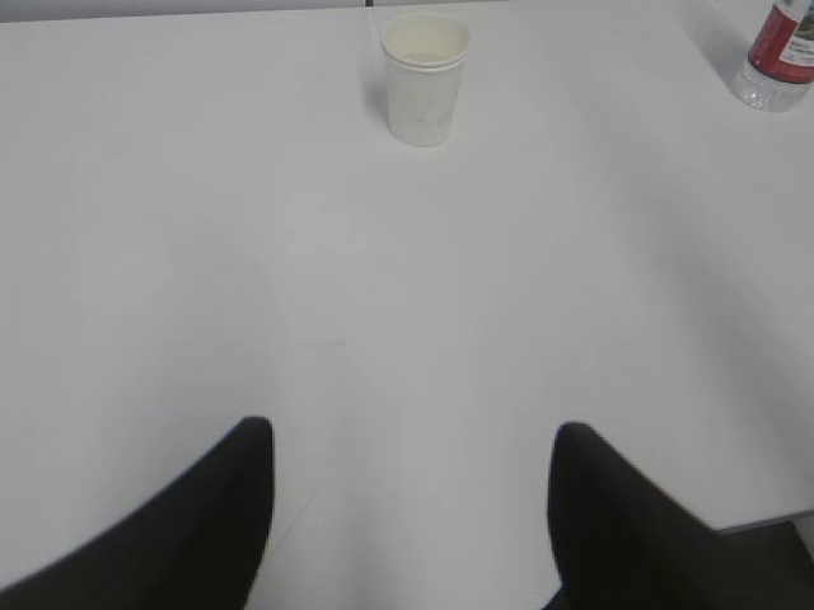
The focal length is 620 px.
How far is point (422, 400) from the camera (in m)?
0.380
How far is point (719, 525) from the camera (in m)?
0.341
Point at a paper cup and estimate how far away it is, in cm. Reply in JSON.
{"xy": [426, 76], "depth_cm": 46.6}
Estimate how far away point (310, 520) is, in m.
0.333
